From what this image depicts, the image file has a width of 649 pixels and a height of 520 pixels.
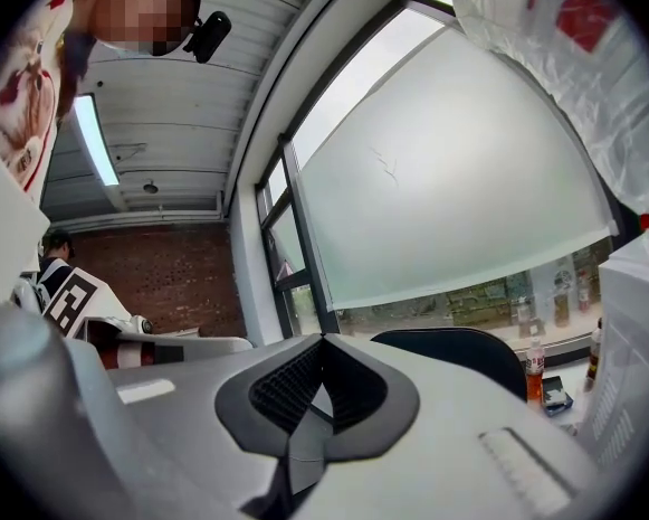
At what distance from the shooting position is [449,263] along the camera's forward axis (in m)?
0.634

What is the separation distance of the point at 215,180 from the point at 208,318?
6.879 feet

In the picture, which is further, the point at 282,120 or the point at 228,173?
the point at 228,173

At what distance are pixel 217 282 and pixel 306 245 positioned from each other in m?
2.052

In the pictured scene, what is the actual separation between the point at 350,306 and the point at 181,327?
99.69 inches

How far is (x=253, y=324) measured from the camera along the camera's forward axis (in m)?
2.083

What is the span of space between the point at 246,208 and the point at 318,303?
1.589 metres

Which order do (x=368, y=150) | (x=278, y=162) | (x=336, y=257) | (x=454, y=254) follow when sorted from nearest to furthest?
(x=454, y=254) < (x=368, y=150) < (x=336, y=257) < (x=278, y=162)

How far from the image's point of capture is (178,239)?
87.13 inches

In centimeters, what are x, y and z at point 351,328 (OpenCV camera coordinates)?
(20.5, 52.8, 125.6)

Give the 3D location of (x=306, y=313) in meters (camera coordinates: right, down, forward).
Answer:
(-0.193, 0.579, 1.782)

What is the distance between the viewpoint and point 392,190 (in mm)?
796

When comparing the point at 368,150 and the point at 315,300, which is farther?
the point at 315,300

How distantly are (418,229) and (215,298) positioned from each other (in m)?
2.871

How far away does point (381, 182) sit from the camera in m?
0.838

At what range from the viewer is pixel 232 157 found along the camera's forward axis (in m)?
1.741

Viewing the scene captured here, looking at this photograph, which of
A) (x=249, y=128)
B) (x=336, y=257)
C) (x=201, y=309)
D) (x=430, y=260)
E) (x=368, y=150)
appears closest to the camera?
(x=430, y=260)

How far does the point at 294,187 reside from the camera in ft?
4.571

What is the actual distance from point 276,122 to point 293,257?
4.477 feet

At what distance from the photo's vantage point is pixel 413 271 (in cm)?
77.3

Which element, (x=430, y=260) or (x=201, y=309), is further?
(x=201, y=309)

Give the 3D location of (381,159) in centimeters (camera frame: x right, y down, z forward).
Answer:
(31.0, -54.5, 80.7)

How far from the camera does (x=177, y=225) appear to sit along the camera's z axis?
7.319ft
